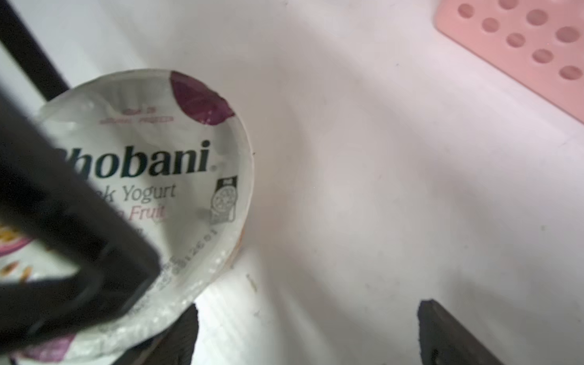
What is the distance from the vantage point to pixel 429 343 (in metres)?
0.09

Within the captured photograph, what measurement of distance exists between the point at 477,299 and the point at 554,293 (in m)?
0.04

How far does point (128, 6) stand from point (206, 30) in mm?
65

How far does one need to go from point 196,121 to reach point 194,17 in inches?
4.65

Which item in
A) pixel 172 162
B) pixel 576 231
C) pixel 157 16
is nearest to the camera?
pixel 172 162

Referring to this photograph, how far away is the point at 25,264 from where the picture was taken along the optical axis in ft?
0.32

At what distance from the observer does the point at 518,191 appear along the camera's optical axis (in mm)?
136

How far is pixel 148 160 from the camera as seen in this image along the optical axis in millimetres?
100

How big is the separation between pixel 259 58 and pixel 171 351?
14.7cm

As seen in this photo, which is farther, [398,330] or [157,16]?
[157,16]

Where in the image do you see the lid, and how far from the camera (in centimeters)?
(173, 157), 9.9 centimeters

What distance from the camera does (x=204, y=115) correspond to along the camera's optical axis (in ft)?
0.33

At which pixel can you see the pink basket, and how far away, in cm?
(576, 10), 10.6 cm

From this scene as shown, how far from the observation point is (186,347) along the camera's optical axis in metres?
0.10

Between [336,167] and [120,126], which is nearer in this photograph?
[120,126]

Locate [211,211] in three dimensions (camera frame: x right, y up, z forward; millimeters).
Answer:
(-28, -9, 94)

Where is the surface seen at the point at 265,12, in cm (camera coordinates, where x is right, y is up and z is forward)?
(-1.7, 10.8, 17.3)

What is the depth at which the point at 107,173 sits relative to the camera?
100mm

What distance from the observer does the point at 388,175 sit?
0.474ft
